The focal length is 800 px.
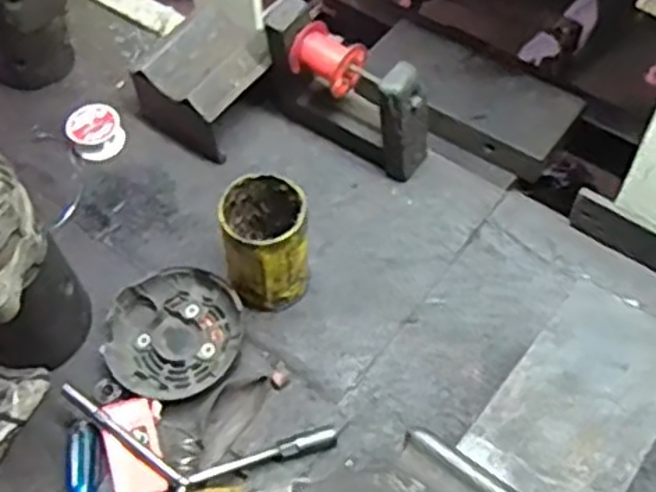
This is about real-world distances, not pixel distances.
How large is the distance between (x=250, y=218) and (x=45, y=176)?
0.25 m

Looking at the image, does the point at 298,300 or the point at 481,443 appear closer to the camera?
the point at 481,443

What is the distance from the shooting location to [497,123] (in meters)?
1.10

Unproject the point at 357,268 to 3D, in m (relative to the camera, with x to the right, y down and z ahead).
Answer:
(0.029, 0.022, 0.789)

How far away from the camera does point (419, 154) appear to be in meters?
0.83

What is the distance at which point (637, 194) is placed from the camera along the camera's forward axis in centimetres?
88.2

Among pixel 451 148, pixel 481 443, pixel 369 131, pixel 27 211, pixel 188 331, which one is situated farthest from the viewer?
pixel 451 148

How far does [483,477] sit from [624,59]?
1530 millimetres

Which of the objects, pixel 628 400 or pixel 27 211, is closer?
pixel 628 400

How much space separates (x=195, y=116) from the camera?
82.1 centimetres

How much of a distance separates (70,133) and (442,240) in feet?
1.36

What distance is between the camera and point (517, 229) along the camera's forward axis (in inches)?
31.90

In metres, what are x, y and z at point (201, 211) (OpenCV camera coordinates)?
(-0.132, -0.036, 0.835)

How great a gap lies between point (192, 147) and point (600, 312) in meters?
0.45

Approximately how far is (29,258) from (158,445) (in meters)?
0.19

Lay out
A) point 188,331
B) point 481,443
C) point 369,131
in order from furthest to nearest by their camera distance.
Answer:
1. point 369,131
2. point 188,331
3. point 481,443

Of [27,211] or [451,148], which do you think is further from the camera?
[451,148]

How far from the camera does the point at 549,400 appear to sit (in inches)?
21.33

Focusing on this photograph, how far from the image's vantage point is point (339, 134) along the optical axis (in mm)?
865

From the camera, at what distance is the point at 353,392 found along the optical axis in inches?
28.30

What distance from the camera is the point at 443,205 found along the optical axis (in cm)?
82.7

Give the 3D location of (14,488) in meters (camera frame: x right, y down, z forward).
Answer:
(-0.269, 0.208, 0.680)

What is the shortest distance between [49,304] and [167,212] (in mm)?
190
